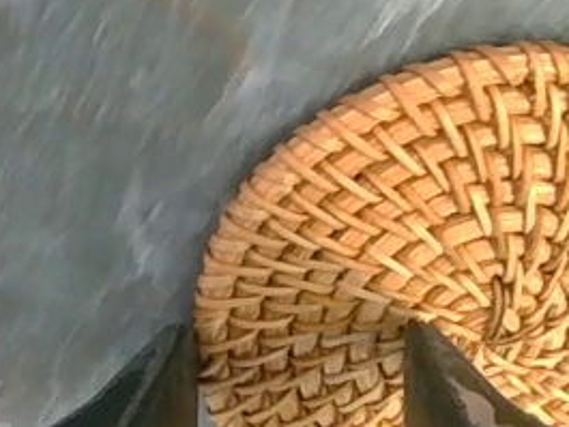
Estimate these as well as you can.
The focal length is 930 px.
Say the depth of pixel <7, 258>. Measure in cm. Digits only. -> 14.2
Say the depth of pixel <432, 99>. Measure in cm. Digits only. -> 13.2
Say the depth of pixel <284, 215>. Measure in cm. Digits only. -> 13.6
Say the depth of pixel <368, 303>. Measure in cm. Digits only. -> 14.4
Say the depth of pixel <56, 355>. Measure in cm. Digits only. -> 15.2
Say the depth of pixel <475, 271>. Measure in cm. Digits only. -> 14.4
